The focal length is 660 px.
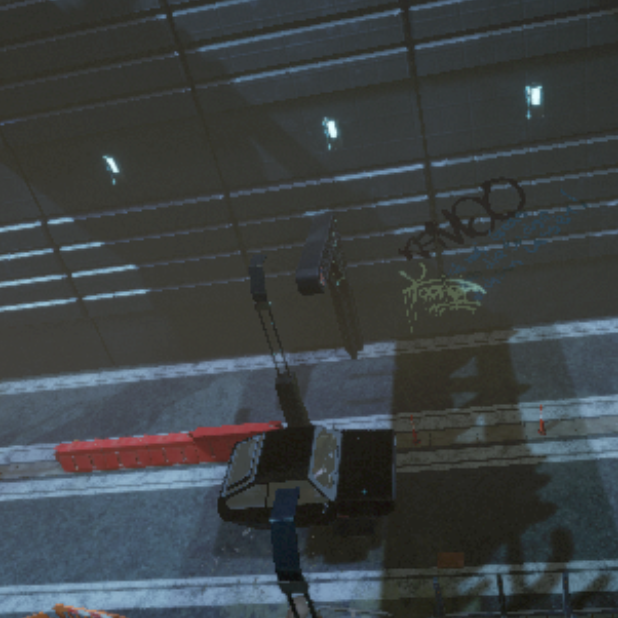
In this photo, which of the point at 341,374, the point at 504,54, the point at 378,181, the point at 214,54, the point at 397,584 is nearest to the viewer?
the point at 397,584

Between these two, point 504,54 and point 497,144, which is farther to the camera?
point 497,144

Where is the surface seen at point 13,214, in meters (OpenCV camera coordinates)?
(-9.18, -2.99, 21.25)

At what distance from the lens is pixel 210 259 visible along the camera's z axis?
20.8 metres

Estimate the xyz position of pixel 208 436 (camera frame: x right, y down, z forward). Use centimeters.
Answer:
(-268, 347, 1835)

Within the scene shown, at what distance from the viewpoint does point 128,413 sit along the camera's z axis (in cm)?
2169

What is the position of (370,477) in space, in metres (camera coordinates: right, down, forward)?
(1.40, 3.67, 14.40)

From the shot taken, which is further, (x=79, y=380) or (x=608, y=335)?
(x=79, y=380)

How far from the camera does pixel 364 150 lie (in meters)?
18.4

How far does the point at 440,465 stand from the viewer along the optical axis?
54.6 feet

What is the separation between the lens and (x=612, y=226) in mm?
18253

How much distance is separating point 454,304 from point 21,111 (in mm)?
13953

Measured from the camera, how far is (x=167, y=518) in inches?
685

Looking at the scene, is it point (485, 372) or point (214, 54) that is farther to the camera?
point (485, 372)

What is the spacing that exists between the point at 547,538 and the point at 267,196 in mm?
11719

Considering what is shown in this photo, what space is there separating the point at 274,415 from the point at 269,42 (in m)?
10.5

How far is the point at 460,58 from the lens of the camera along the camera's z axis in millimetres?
16397

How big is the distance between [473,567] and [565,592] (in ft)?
7.44

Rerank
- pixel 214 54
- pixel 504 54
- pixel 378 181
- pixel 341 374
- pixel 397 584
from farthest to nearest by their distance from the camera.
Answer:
pixel 341 374
pixel 378 181
pixel 214 54
pixel 504 54
pixel 397 584

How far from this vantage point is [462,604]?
526 inches

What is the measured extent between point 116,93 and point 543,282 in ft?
44.5

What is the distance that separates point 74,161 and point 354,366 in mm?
10475

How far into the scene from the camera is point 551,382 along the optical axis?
18168 millimetres
